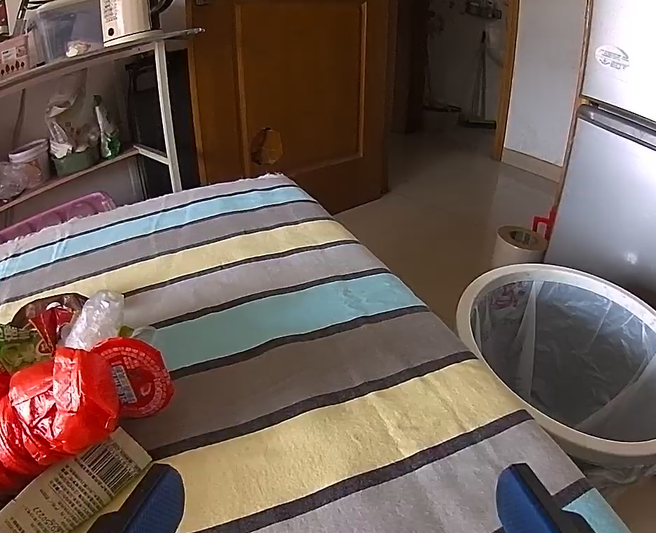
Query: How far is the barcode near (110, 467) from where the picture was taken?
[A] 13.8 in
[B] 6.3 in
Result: B
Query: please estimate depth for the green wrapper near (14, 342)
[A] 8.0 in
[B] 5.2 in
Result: A
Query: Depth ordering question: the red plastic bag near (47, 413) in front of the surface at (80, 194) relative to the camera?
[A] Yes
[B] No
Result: A
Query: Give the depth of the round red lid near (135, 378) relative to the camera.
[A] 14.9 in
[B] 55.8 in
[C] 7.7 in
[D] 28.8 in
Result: C
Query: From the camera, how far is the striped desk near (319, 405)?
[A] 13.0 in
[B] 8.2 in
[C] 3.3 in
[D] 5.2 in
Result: B
